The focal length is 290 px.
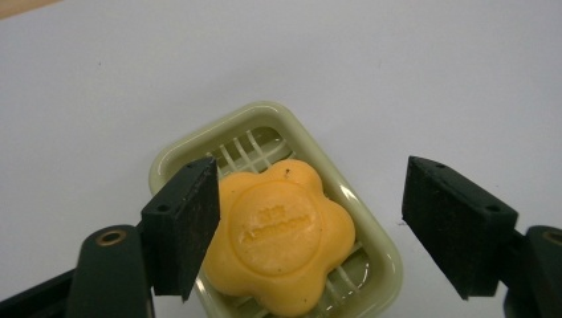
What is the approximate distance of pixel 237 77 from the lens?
210 millimetres

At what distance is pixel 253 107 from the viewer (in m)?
0.161

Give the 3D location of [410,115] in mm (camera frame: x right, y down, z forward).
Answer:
(87, -29, 194)

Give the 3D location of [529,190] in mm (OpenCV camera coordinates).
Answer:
(149, 18, 171)

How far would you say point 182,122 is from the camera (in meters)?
0.195

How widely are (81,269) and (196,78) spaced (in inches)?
6.89

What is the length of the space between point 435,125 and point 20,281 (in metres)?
0.262

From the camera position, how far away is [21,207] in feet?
0.565

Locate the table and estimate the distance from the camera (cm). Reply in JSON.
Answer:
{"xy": [430, 73], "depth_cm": 20.9}

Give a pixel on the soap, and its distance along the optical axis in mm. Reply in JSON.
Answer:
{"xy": [281, 232], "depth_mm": 112}

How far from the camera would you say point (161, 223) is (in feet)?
0.217

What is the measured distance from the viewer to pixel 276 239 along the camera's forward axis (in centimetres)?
11.1

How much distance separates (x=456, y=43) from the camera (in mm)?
221

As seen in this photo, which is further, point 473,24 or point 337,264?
point 473,24

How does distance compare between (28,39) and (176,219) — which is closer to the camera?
(176,219)

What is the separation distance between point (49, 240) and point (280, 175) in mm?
143

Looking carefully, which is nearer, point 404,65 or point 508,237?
point 508,237

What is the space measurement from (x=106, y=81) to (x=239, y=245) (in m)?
0.176

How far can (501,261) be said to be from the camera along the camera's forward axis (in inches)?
2.62
